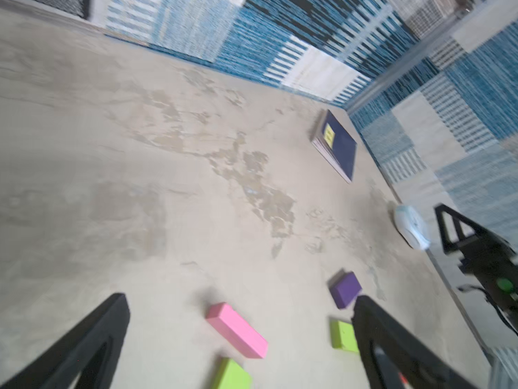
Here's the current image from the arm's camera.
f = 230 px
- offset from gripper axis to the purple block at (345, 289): right: 15 cm and down: 22 cm
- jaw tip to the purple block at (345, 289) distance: 32 cm
